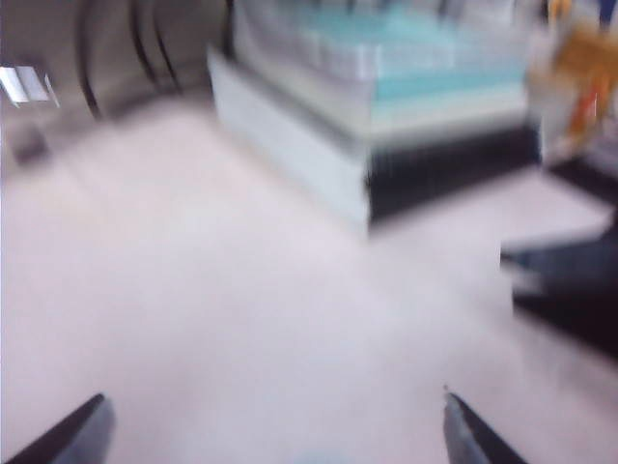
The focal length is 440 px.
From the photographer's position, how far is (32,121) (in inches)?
12.99

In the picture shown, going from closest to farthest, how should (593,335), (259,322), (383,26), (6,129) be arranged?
(593,335) → (259,322) → (6,129) → (383,26)

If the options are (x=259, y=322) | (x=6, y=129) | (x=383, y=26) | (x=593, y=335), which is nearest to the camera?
(x=593, y=335)

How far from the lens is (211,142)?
1.260 ft

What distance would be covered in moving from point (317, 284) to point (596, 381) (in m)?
0.171

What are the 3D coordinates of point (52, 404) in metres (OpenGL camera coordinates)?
(-0.109, -0.070, -0.181)

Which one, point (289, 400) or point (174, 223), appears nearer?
point (289, 400)

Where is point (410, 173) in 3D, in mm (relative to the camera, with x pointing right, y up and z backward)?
(74, 47, -346)

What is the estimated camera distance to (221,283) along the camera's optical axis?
0.828ft

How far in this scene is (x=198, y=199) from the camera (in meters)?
0.313

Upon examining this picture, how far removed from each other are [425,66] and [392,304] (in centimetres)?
18.7

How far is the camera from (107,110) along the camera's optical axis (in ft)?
1.232

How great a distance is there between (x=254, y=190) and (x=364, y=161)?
8.8cm

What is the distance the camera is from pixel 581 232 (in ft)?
1.306

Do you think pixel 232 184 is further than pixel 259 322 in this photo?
Yes

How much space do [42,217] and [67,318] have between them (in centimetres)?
8.4

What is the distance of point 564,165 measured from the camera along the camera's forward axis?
0.499 metres

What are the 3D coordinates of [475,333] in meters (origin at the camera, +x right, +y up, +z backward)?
(0.095, -0.060, -0.265)

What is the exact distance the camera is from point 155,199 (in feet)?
0.993

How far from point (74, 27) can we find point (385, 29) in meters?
0.255

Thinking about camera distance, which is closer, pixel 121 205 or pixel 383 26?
pixel 121 205

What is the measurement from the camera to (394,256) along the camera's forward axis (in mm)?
309

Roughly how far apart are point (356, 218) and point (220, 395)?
169mm
